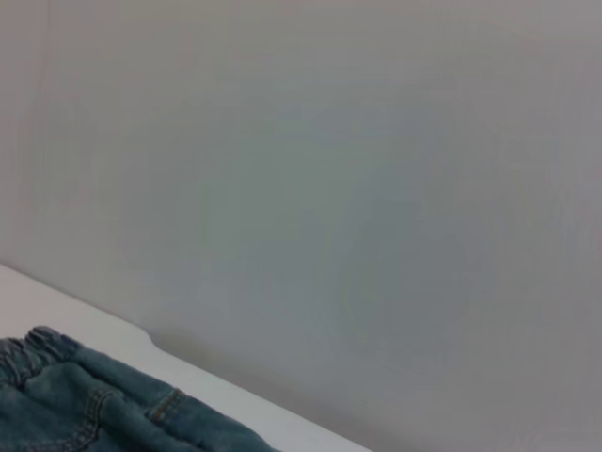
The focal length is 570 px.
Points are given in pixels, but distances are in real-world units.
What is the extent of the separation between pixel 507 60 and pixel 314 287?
0.751 ft

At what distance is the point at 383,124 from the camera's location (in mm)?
443

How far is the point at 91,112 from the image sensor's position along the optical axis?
585 mm

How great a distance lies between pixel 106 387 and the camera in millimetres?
380

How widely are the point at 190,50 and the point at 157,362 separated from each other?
282 mm

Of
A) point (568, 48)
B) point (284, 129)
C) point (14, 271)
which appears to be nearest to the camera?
point (568, 48)

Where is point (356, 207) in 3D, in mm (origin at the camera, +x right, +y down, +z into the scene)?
(40, -16, 459)

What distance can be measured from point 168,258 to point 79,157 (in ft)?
0.50

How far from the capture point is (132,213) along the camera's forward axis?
57.1cm

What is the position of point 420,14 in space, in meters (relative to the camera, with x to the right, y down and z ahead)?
(0.084, -0.157, 0.423)

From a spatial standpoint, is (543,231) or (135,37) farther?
(135,37)

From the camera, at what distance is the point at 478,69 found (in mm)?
408

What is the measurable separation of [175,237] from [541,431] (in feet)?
1.15

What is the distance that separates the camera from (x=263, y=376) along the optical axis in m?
0.51

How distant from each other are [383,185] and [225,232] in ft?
0.52

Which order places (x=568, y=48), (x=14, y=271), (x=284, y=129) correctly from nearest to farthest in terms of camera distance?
(x=568, y=48) → (x=284, y=129) → (x=14, y=271)

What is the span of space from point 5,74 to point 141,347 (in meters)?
0.35

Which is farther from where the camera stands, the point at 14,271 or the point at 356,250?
the point at 14,271

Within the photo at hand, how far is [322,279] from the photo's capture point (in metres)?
0.48

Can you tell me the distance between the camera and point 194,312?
545 millimetres

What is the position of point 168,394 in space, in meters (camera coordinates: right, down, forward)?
(-0.091, 0.109, 0.376)

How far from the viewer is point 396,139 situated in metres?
0.44
